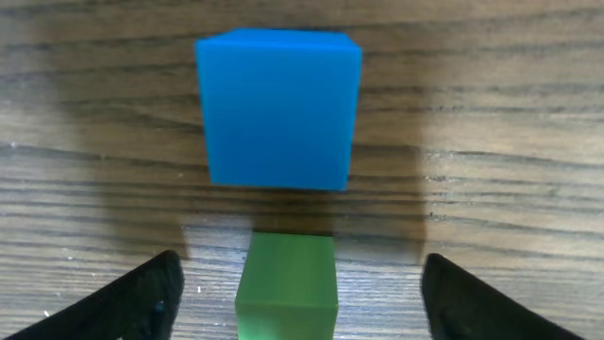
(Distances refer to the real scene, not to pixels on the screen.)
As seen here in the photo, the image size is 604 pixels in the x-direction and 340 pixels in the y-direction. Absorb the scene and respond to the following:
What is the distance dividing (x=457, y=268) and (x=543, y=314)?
2.55 inches

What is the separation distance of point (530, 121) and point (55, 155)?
0.440 feet

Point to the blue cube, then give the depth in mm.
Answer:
(278,109), 54 mm

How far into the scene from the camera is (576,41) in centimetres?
7.3

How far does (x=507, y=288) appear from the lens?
0.108 m

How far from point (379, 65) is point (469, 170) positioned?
0.040 m

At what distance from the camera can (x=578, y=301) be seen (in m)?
0.111

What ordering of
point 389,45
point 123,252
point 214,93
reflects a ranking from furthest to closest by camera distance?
1. point 123,252
2. point 389,45
3. point 214,93

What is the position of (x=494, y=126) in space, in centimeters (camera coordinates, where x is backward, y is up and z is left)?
(-8.2, 1.3, -5.2)

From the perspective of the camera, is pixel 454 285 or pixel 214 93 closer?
pixel 214 93

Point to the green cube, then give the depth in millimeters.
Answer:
[286,274], 85 millimeters

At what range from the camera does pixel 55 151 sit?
90 millimetres

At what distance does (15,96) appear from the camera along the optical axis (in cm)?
8.3

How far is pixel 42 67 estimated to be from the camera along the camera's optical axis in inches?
3.12

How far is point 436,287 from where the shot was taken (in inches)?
3.25

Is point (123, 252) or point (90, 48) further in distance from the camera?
point (123, 252)

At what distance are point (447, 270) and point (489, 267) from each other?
34 mm

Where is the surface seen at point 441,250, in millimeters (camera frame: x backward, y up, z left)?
(-101, -25, -46)

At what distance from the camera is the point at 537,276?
105 millimetres
